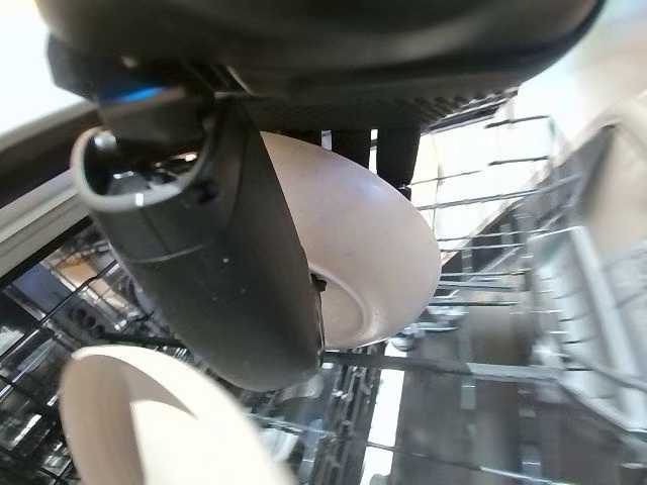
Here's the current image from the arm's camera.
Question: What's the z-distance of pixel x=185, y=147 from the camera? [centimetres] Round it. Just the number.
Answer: 5

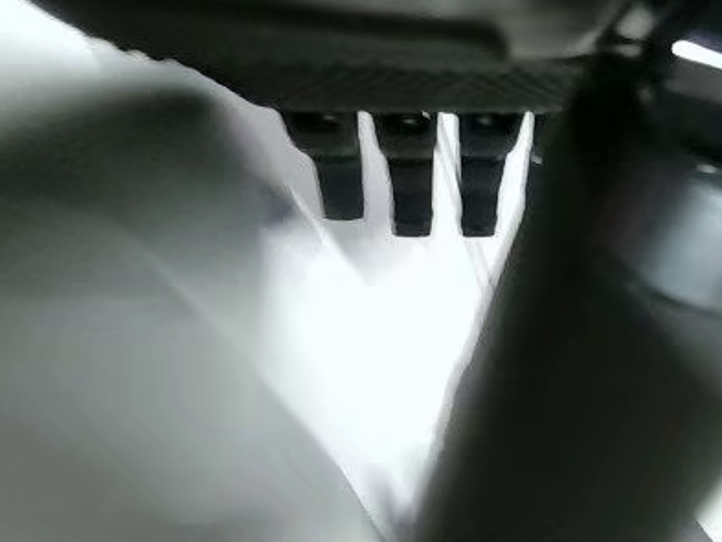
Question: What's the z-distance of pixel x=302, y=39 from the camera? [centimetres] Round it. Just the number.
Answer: 6

